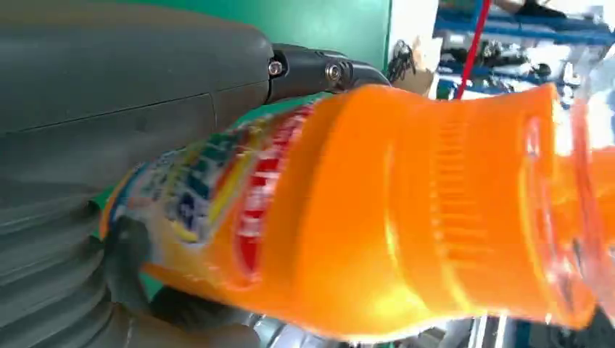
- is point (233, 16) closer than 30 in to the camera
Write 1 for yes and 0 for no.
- 1
